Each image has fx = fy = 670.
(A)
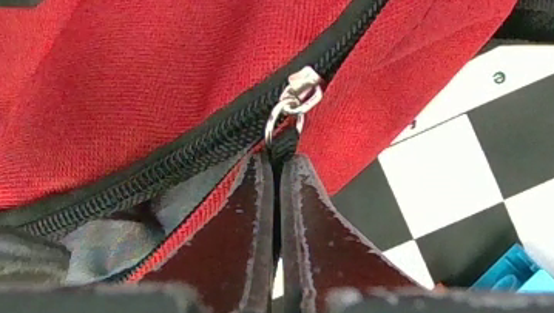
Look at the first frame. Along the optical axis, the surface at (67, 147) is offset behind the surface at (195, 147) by 0.9 inches.
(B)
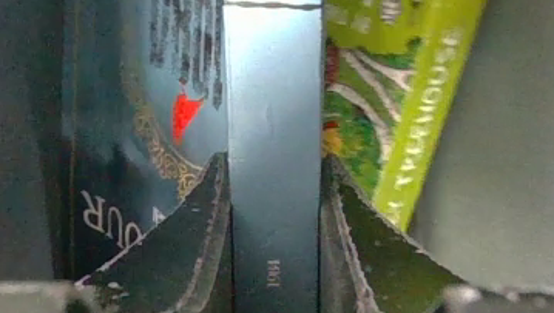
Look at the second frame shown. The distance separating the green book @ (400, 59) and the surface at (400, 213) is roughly 1.9 inches.
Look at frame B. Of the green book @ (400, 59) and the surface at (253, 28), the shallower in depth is the surface at (253, 28).
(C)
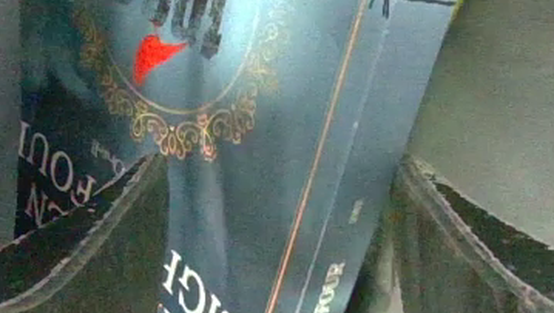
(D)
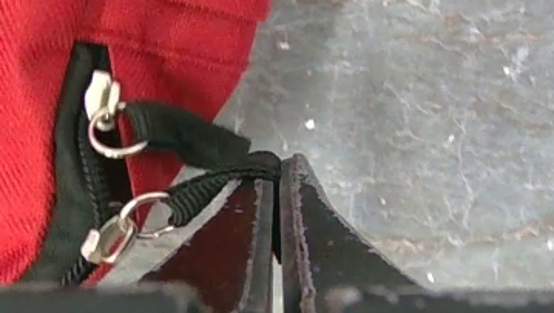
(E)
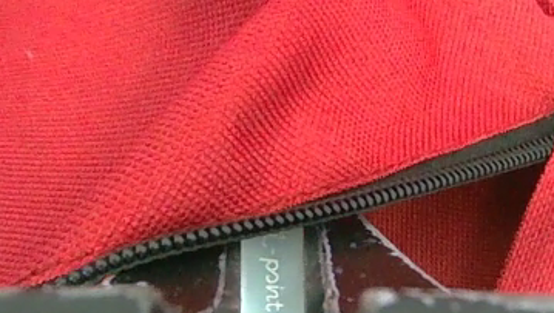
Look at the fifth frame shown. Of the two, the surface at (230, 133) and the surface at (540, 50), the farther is the surface at (540, 50).
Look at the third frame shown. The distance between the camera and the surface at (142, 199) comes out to 4.8 inches.
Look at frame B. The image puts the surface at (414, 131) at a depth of 7.6 inches.
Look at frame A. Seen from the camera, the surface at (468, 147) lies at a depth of 10.0 inches.
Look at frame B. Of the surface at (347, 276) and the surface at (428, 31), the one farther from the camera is the surface at (428, 31).
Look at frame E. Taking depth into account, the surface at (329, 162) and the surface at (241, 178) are 0.6 inches apart.
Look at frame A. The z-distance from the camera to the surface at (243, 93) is 5.9 inches.
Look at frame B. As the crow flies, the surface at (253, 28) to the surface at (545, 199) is 4.1 inches.
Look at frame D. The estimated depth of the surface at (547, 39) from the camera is 8.1 inches.
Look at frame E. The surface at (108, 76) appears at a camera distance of 5.2 inches.
